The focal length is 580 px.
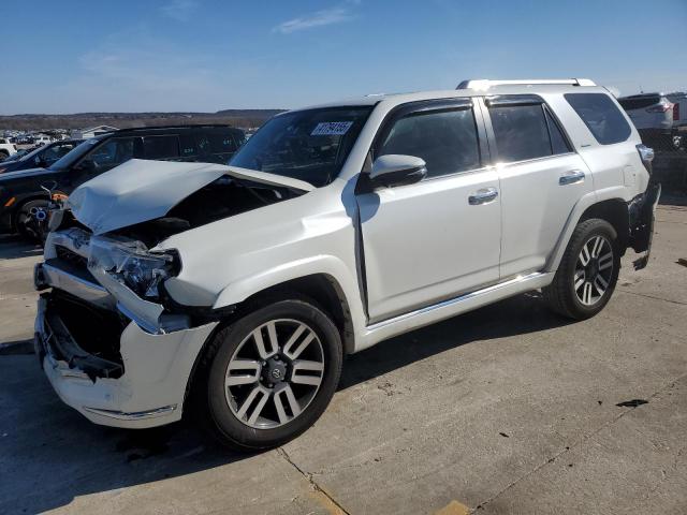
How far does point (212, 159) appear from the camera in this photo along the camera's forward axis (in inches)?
416

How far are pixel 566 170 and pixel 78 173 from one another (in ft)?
26.0

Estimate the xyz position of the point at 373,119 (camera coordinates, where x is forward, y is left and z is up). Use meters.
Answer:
(3.59, -0.18, 0.86)

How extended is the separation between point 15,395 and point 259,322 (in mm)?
2088

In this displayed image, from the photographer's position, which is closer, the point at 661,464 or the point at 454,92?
the point at 661,464

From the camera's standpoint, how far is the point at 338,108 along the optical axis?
3945 mm

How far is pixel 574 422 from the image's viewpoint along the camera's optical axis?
3.20 meters

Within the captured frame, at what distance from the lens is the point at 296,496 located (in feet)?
8.79

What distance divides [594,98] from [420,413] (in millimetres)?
3231

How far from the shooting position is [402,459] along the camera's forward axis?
293 centimetres

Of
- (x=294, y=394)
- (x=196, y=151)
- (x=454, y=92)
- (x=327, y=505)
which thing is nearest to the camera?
(x=327, y=505)

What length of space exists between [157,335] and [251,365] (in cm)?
53

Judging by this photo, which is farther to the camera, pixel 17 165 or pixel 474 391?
pixel 17 165

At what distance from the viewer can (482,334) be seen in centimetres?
459

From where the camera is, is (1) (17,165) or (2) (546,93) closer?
(2) (546,93)

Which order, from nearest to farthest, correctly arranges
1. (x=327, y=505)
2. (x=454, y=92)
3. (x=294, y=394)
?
(x=327, y=505), (x=294, y=394), (x=454, y=92)

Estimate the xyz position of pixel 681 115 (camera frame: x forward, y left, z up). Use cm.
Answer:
(2089, -1224, 515)

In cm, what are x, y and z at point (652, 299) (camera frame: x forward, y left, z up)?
(525, -281, -39)

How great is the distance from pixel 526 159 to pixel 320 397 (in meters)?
2.32

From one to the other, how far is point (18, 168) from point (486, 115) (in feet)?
35.2

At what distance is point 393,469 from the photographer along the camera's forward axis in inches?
112

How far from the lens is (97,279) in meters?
2.83

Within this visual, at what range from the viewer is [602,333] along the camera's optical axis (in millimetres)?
4500
